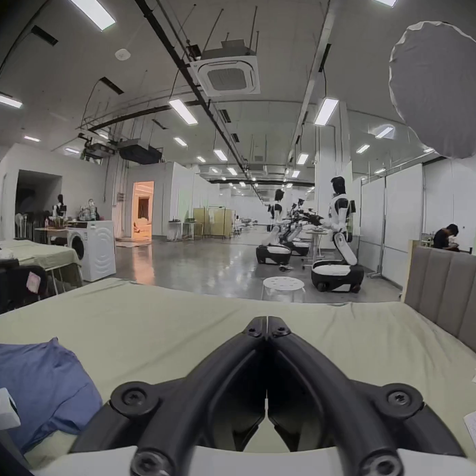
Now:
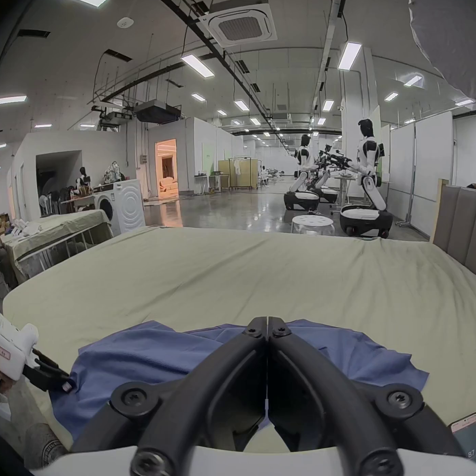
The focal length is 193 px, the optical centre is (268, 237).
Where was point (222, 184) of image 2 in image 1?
[196, 231]
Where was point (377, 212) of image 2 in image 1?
[348, 267]
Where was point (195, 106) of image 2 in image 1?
[176, 150]
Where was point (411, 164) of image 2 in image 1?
[381, 215]
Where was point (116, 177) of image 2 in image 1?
[91, 216]
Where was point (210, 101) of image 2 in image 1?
[191, 147]
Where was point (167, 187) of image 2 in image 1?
[140, 228]
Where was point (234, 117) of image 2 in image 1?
[212, 165]
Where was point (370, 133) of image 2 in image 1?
[342, 191]
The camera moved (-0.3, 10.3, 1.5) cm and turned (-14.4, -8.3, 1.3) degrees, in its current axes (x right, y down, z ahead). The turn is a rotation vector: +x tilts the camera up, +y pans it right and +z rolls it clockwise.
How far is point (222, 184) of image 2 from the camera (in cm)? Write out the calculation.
Match in image 1: (196, 231)
Lens distortion: small
Corrected for the turn = (196, 231) rotated by (14.4, 8.3, -1.3) degrees = (224, 184)
Shift in x = 224 − 222 = 2 px, too small to triangulate
Depth ≈ 749.3 cm
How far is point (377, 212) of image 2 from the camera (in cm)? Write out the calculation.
Match in image 1: (348, 267)
Lens distortion: too large to triangulate
Depth ≈ 218.8 cm
